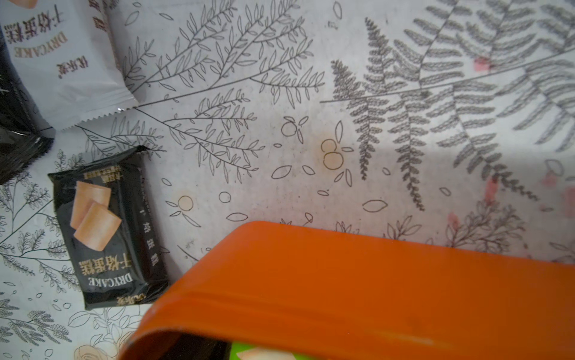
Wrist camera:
Input: Compared with the white cookie packet near (57, 33), does the black packet near (122, 275) have more room between it and the photo's top edge?
Output: yes
Input: If y coordinates were measured upward from the bottom edge of the photo, which of the black packet near (122, 275) or the white cookie packet near (57, 33) would have the larger y?
Output: the white cookie packet
